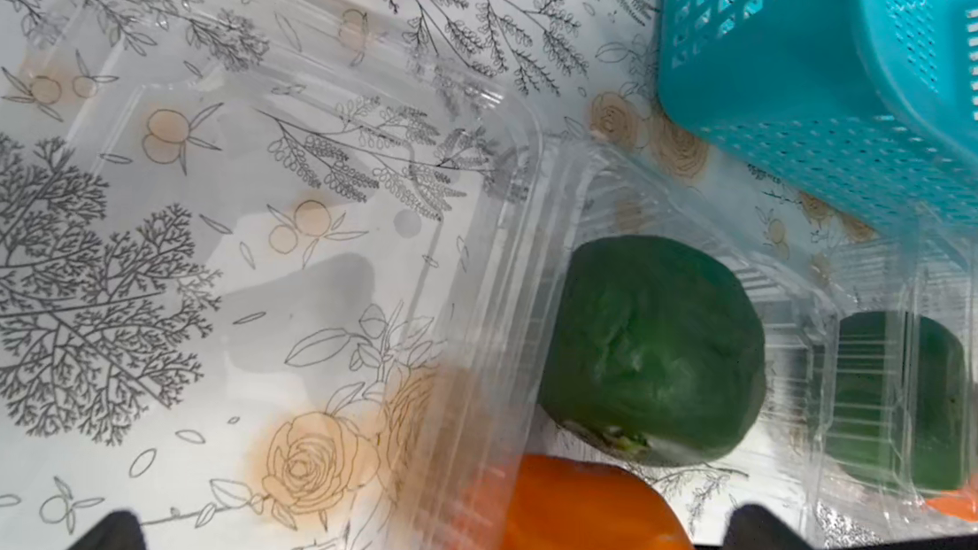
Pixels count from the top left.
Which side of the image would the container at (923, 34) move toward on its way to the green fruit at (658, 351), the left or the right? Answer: left
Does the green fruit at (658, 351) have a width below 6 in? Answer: yep
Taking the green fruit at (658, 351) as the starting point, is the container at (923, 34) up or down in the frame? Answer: up
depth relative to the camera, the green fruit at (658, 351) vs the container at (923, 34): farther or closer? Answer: closer
